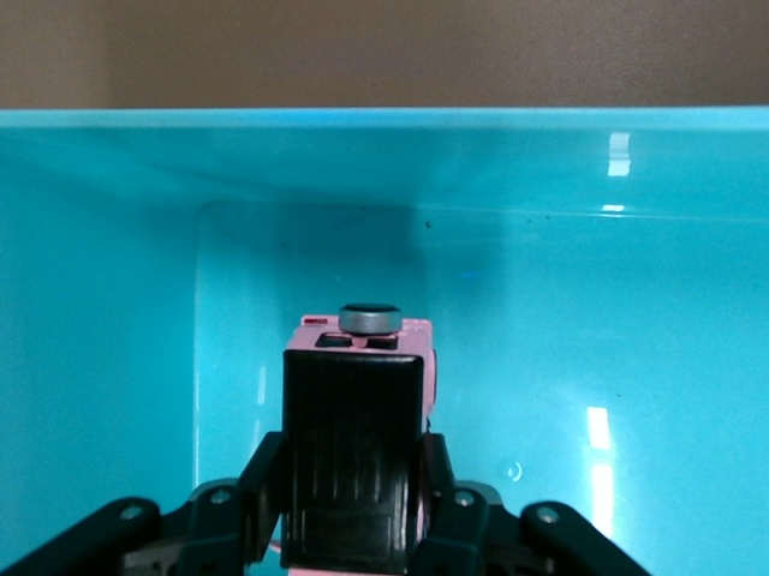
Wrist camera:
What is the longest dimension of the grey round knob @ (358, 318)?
I'd say 0.8 in.
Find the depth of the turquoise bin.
7.5 in, roughly.
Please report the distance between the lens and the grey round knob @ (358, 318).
Approximately 5.9 in.
